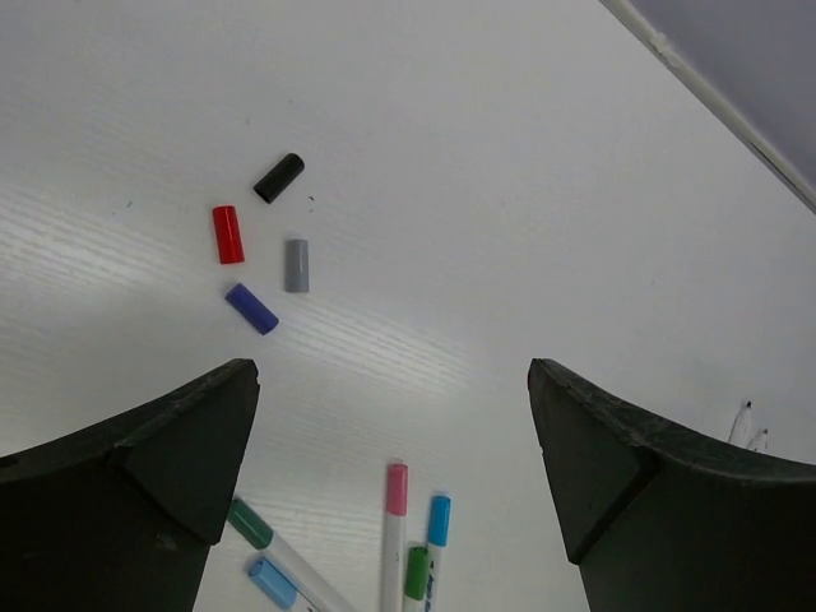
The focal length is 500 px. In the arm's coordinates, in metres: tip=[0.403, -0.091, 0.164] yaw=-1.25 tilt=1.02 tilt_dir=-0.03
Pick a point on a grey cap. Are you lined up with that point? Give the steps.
Grey cap: at (296, 283)
Where the gripper would land if lowered vertically: (268, 350)
Gap right in the image: about 0.014 m
Gap up in the image: about 0.038 m
Image right, in the arm's axes = (cos(yaw), sin(yaw)) = (cos(-1.25), sin(-1.25)) = (0.315, -0.949)
Image up, in the arm's axes = (-sin(yaw), cos(yaw)) = (0.949, 0.315)
Move = gap right * image right + gap up * image up = 0.014 * (0.315, -0.949) + 0.038 * (0.949, 0.315) = (0.040, -0.001) m
Goal = tip + move = (0.403, -0.091) + (0.040, -0.001) = (0.443, -0.092) m
Length of the move = sqrt(0.040^2 + (-0.001)^2) = 0.040 m
Lined up (within 0.02 m)? 0.040 >= 0.02, so no
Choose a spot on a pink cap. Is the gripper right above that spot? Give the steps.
Pink cap: at (398, 472)
Where the gripper would land if lowered vertically: (268, 350)
Gap right in the image: about 0.082 m
Gap up in the image: about -0.080 m
Image right, in the arm's axes = (cos(yaw), sin(yaw)) = (cos(-1.25), sin(-1.25)) = (0.315, -0.949)
Image up, in the arm's axes = (-sin(yaw), cos(yaw)) = (0.949, 0.315)
Move = gap right * image right + gap up * image up = 0.082 * (0.315, -0.949) + (-0.080) * (0.949, 0.315) = (-0.050, -0.103) m
Goal = tip + move = (0.403, -0.091) + (-0.050, -0.103) = (0.353, -0.194) m
Length of the move = sqrt((-0.050)^2 + (-0.103)^2) = 0.114 m
Lined up (within 0.02 m)? 0.114 >= 0.02, so no
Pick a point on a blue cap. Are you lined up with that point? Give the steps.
Blue cap: at (440, 504)
Where the gripper would land if lowered vertically: (268, 350)
Gap right in the image: about 0.115 m
Gap up in the image: about -0.106 m
Image right, in the arm's axes = (cos(yaw), sin(yaw)) = (cos(-1.25), sin(-1.25)) = (0.315, -0.949)
Image up, in the arm's axes = (-sin(yaw), cos(yaw)) = (0.949, 0.315)
Move = gap right * image right + gap up * image up = 0.115 * (0.315, -0.949) + (-0.106) * (0.949, 0.315) = (-0.064, -0.143) m
Goal = tip + move = (0.403, -0.091) + (-0.064, -0.143) = (0.339, -0.234) m
Length of the move = sqrt((-0.064)^2 + (-0.143)^2) = 0.157 m
Lined up (within 0.02 m)? 0.157 >= 0.02, so no
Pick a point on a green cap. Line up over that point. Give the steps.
Green cap: at (417, 555)
Where the gripper would land if lowered vertically: (268, 350)
Gap right in the image: about 0.098 m
Gap up in the image: about -0.138 m
Image right, in the arm's axes = (cos(yaw), sin(yaw)) = (cos(-1.25), sin(-1.25)) = (0.315, -0.949)
Image up, in the arm's axes = (-sin(yaw), cos(yaw)) = (0.949, 0.315)
Move = gap right * image right + gap up * image up = 0.098 * (0.315, -0.949) + (-0.138) * (0.949, 0.315) = (-0.100, -0.136) m
Goal = tip + move = (0.403, -0.091) + (-0.100, -0.136) = (0.303, -0.227) m
Length of the move = sqrt((-0.100)^2 + (-0.136)^2) = 0.169 m
Lined up before the move (within 0.02 m)? 0.169 >= 0.02, so no
